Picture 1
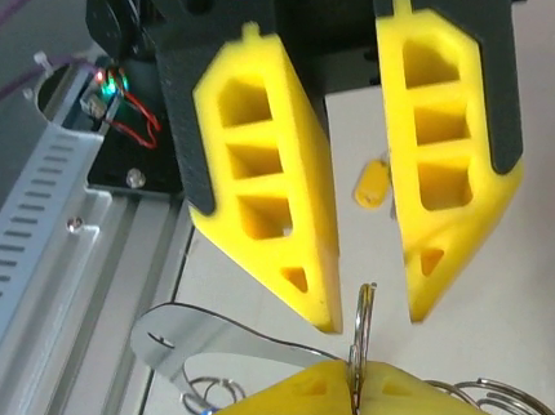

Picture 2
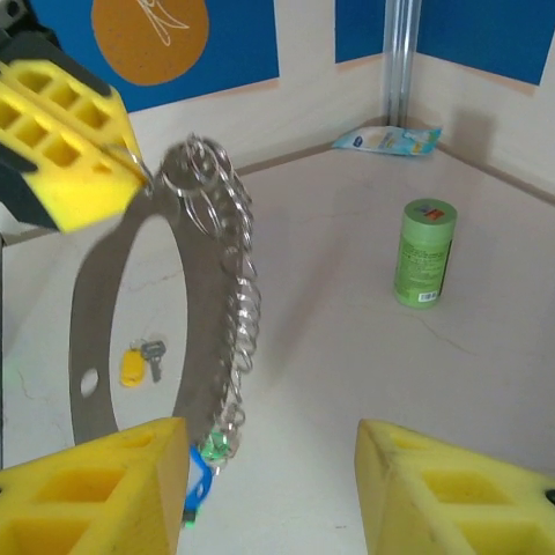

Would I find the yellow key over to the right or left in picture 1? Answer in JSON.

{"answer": "right"}

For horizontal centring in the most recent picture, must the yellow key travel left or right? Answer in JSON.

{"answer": "right"}

